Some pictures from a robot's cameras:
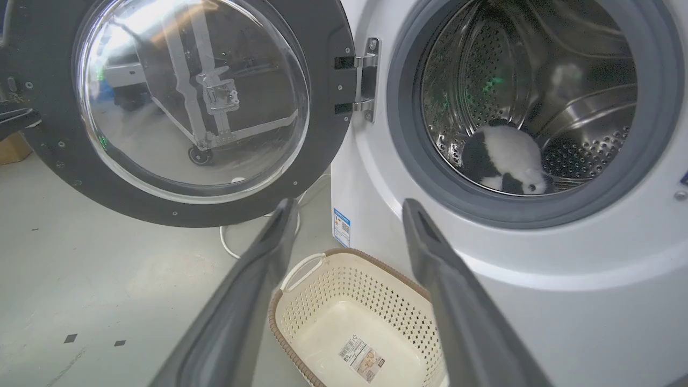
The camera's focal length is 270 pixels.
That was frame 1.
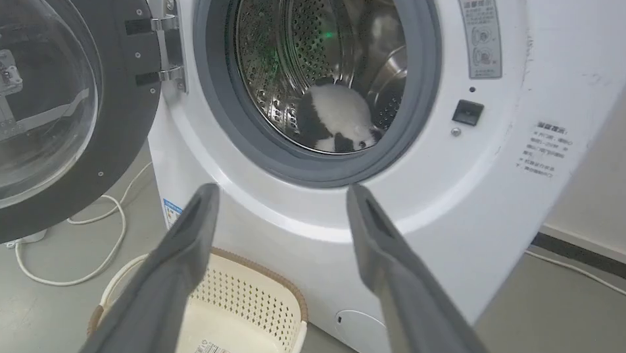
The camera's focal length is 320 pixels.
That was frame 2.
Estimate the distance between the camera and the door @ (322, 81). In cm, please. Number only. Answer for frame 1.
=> 41.4
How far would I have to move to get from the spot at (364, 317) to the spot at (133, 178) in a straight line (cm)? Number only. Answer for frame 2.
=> 81.3
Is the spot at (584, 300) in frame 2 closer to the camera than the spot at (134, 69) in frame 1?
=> no
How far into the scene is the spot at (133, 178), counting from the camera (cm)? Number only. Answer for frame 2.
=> 95.7
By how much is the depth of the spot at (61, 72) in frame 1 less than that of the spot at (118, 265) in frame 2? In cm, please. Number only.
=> 39.7
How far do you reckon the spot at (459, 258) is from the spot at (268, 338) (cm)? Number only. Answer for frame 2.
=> 38.1
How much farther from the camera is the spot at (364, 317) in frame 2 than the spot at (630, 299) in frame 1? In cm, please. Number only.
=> 25.6
